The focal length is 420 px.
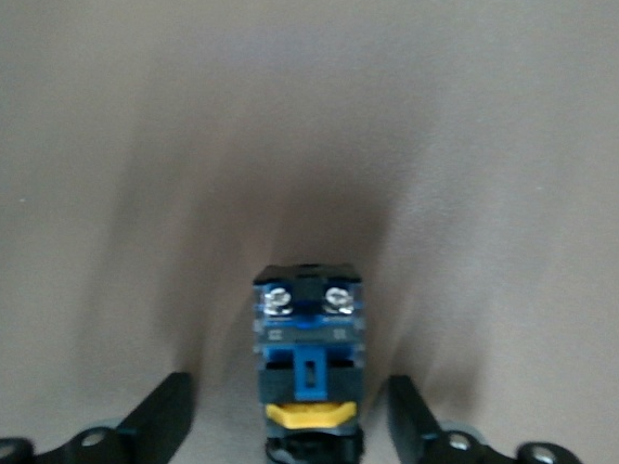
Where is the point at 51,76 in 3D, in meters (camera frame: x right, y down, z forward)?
(-0.085, -0.052, 0.141)

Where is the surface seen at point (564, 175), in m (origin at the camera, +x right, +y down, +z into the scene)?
(0.086, -0.019, 0.138)

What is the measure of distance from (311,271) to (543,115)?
0.308 feet

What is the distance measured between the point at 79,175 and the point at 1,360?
0.071 metres

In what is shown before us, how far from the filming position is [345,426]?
4.28 inches

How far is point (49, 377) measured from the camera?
147 millimetres

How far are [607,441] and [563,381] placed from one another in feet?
0.091

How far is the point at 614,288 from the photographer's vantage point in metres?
0.140

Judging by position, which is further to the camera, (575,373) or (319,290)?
(575,373)

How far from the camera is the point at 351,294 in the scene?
0.368 ft

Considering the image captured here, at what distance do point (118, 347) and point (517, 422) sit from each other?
0.466ft

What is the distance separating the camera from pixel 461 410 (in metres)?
0.144

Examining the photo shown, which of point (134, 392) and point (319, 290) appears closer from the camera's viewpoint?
point (319, 290)

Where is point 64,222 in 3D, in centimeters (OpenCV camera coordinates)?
(-8.3, -0.3, 14.4)

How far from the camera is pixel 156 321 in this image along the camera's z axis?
0.145 meters

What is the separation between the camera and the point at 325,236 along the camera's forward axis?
14.2cm

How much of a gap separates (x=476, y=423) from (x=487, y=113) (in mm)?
107

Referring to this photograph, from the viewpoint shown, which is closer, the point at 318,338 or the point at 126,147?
the point at 318,338

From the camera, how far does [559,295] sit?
141 millimetres

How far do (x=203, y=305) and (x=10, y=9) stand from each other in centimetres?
11.6

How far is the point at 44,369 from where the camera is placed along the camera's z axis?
0.483 feet
